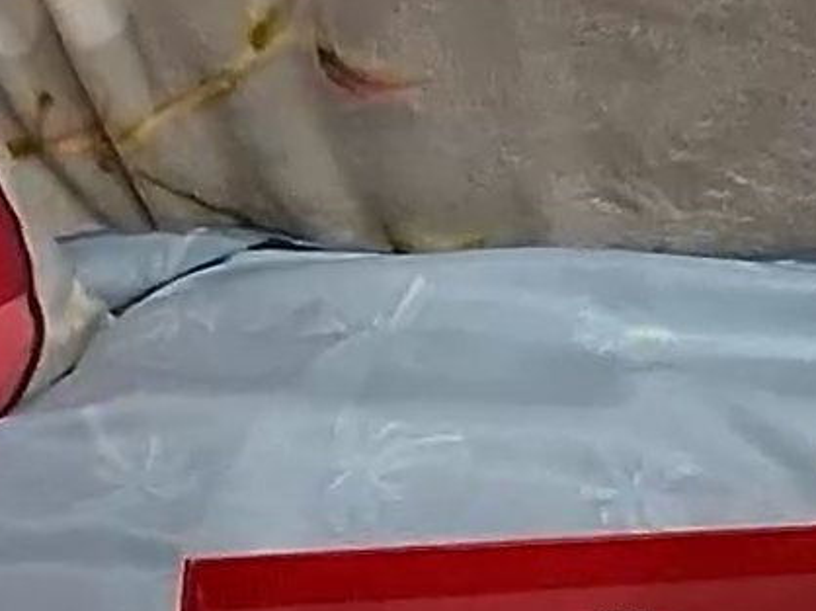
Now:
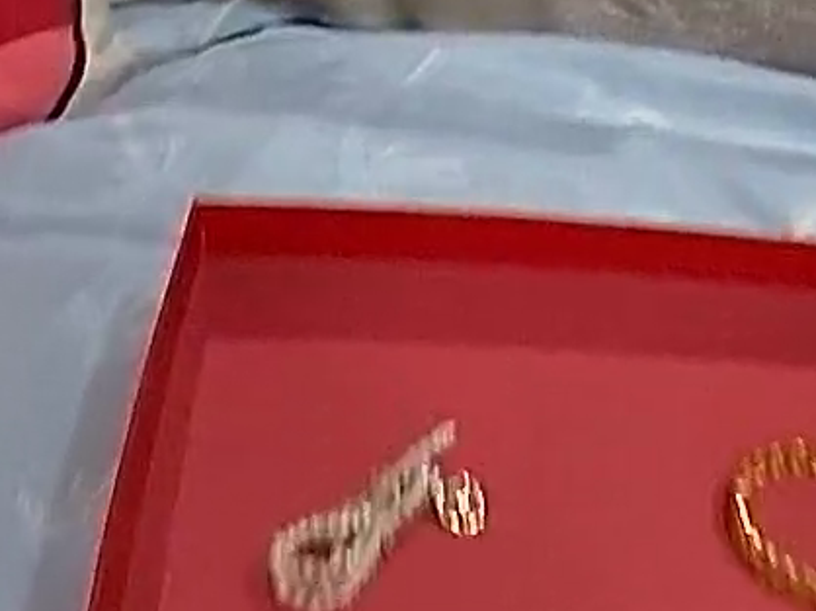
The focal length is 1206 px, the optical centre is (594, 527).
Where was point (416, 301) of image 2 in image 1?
out of view
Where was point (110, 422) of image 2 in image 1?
out of view
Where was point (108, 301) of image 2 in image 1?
out of view
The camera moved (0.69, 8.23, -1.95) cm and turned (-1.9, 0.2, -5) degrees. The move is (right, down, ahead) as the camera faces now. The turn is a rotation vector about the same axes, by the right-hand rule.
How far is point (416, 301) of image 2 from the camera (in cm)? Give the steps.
Match in image 1: out of view, so can't triangulate
Depth ≈ 35.6 cm
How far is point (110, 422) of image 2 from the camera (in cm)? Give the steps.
Match in image 1: out of view, so can't triangulate
Depth ≈ 31.9 cm
